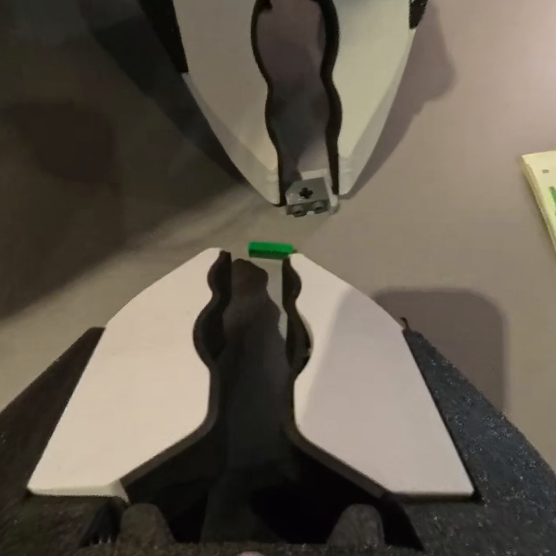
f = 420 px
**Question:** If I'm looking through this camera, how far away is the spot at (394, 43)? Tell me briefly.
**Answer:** Somewhere near 13.0 cm.

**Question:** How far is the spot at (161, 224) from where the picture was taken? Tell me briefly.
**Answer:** Maybe 16.2 cm.

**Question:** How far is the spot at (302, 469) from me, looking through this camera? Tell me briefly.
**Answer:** About 7.1 cm from the camera.

